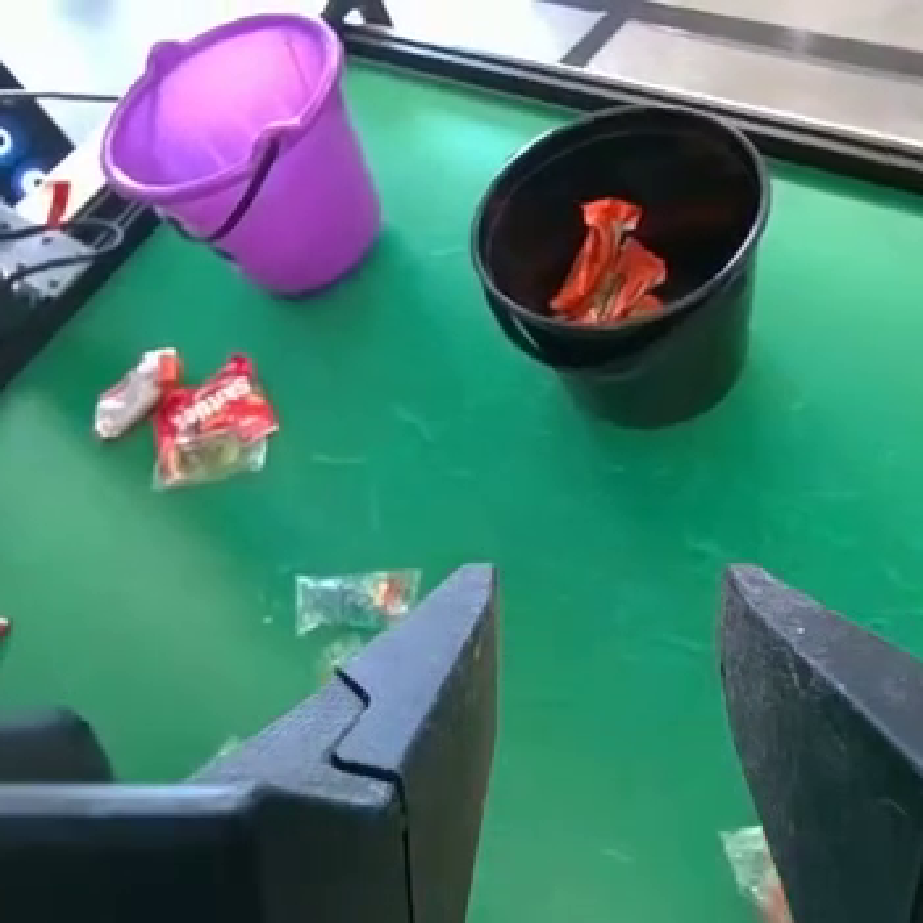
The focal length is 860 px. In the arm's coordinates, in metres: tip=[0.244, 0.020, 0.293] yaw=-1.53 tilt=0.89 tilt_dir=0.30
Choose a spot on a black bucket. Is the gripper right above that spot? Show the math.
Black bucket: at (648, 369)
Going straight down, the gripper lands at: (782, 830)
Offset right in the picture: about -0.035 m
Offset up in the picture: about 0.200 m
Picture right, in the arm's axes = (cos(yaw), sin(yaw)) = (cos(-1.53), sin(-1.53)) = (0.041, -0.999)
Picture up, in the arm's axes = (-sin(yaw), cos(yaw)) = (0.999, 0.041)
Move = offset right * picture right + offset up * picture up = -0.035 * (0.041, -0.999) + 0.200 * (0.999, 0.041) = (0.198, 0.043) m
Goal = tip + move = (0.244, 0.020) + (0.198, 0.043) = (0.442, 0.063) m
Distance to move = sqrt(0.198^2 + 0.043^2) = 0.203 m
Lined up (within 0.02 m)? 0.203 >= 0.02, so no
